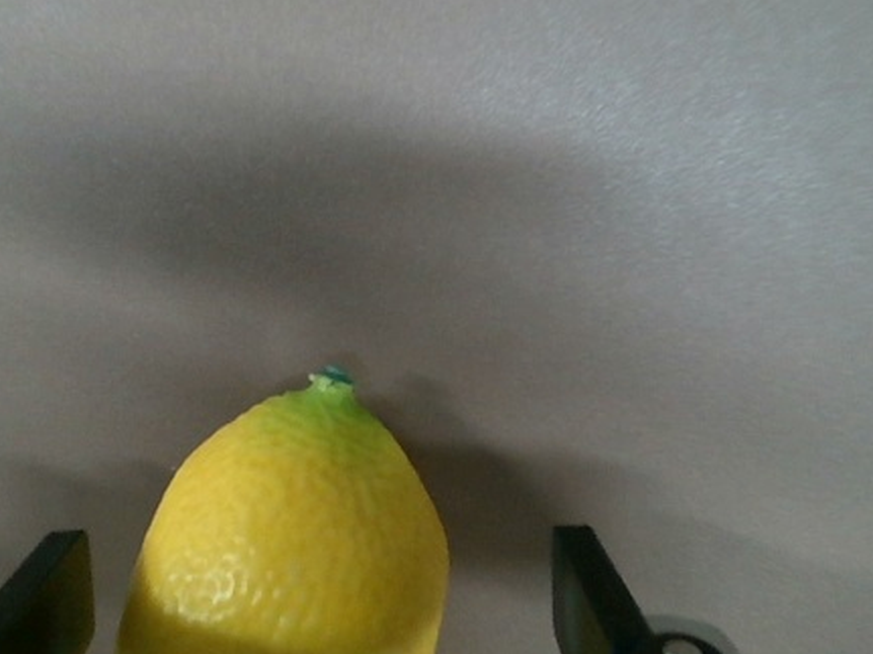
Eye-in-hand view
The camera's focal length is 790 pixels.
the lemon less than 70 millimeters from the end effector fingertips
yep
